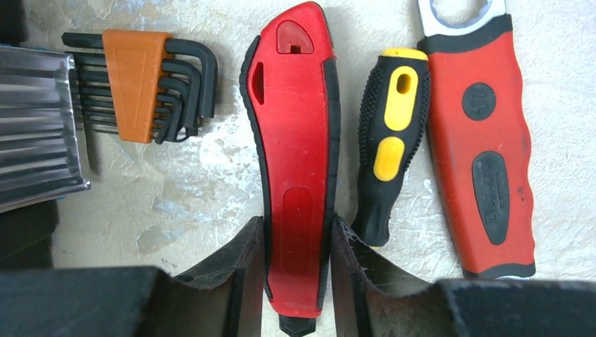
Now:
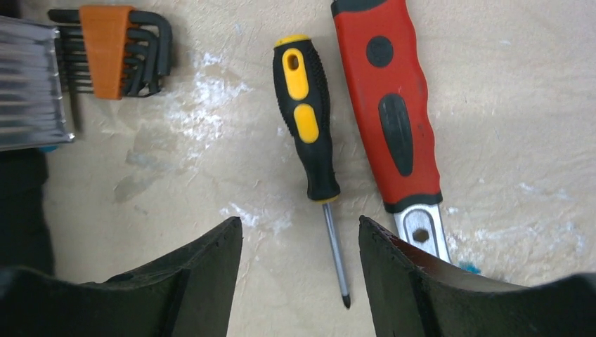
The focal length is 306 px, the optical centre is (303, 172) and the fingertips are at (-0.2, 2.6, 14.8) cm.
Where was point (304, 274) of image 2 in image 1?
out of view
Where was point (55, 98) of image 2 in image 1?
[69, 139]
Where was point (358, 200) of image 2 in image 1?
[428, 261]
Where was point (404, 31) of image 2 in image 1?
[510, 79]
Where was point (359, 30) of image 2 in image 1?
[456, 74]
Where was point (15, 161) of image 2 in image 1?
[20, 211]
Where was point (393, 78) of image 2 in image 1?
[494, 133]
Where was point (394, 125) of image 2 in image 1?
[489, 187]
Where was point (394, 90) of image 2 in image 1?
[493, 147]
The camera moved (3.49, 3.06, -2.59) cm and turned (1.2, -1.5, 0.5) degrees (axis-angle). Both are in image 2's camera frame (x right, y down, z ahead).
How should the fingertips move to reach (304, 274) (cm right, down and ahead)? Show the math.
Same point in image 1: out of view, so can't triangulate
Depth by eye ≈ 18.9 cm
Right of the camera = (x - centre x) × depth / focal length = (304 - 303) × 18.9 / 306 = 0.1 cm
Down from the camera = (y - centre y) × depth / focal length = (274 - 172) × 18.9 / 306 = 6.3 cm
From the fingertips = (right, down, depth) - fingertips = (0.1, 6.3, 18.9) - (-0.2, 2.6, 14.8) = (0.3, 3.7, 4.1) cm
Between the fingers? no
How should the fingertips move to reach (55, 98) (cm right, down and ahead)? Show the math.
Same point in image 1: (69, 139)
Lens distortion: small
Corrected for the turn = (69, 139) rotated by (-1.2, 1.5, -0.5) degrees = (82, 148)
Shift in y = 148 - 98 = 50 px
Pixels from centre = 148 - 172 = -24 px
Depth = (focal length × move down - pixels from centre × move ahead) / shift = (306 × 3.06 - (-24) × (-2.59)) / 50 = (936.36 - 62.16) / 50 = 874.2 / 50 = 17.5 cm
Right of the camera ≈ -14.4 cm
Down from the camera ≈ -4.3 cm
From the fingertips = (right, down, depth) - fingertips = (-14.4, -4.3, 17.5) - (-0.2, 2.6, 14.8) = (-14.2, -6.9, 2.7) cm
Between the fingers? no
